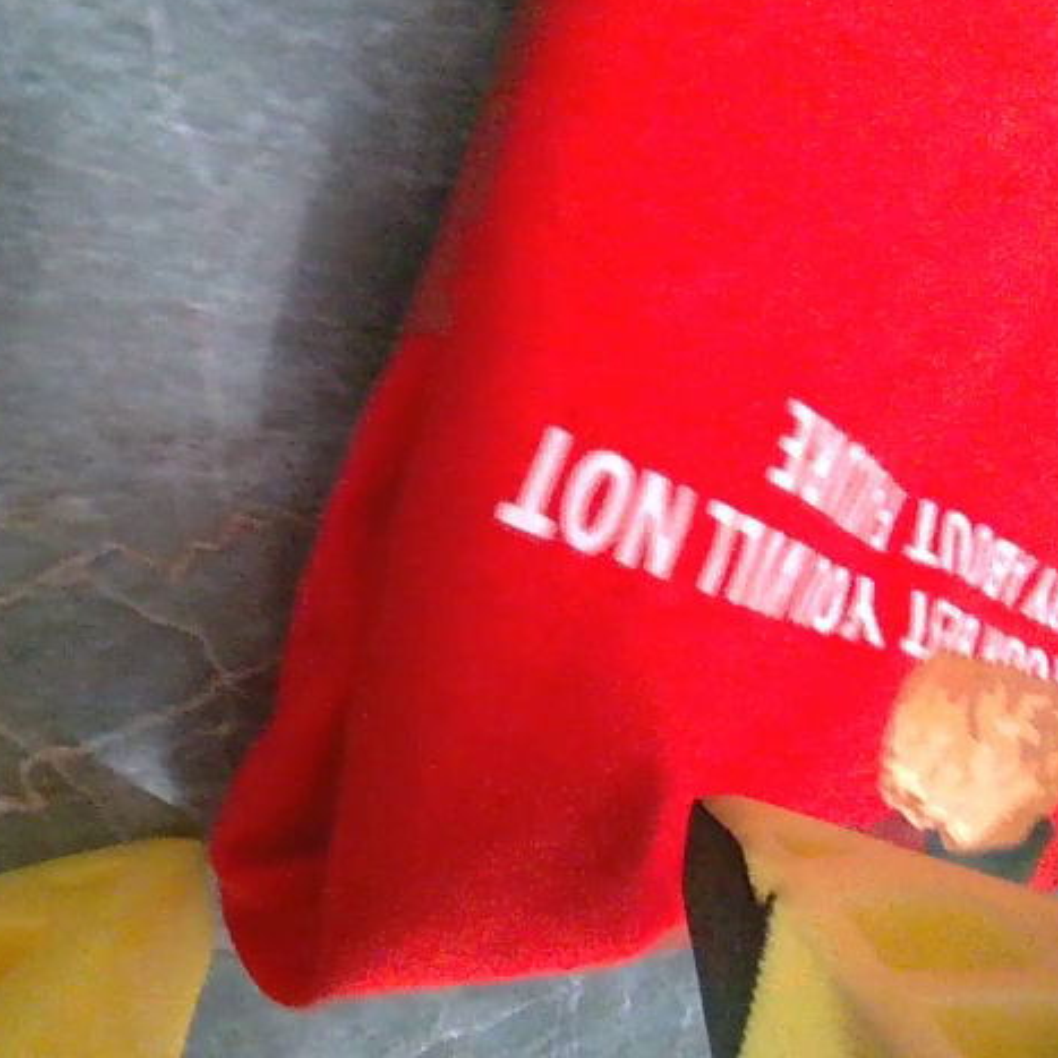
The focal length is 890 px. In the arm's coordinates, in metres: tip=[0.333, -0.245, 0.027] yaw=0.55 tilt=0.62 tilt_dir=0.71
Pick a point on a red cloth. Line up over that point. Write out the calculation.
Red cloth: pixel (798, 263)
Spot straight below the gripper: (439, 846)
Offset right in the picture ≈ 0.041 m
Offset up in the picture ≈ 0.057 m
Picture right, in the arm's axes = (cos(yaw), sin(yaw)) = (cos(0.55), sin(0.55)) = (0.853, 0.523)
Picture up, in the arm's axes = (-sin(yaw), cos(yaw)) = (-0.523, 0.853)
Move = offset right · picture right + offset up · picture up = 0.041 · (0.853, 0.523) + 0.057 · (-0.523, 0.853) = (0.005, 0.070) m
New position = tip + move = (0.333, -0.245) + (0.005, 0.070) = (0.338, -0.175) m
Length of the move = √(0.005² + 0.070²) = 0.070 m
Lined up before moving (within 0.02 m)? 0.070 ≥ 0.02, so no
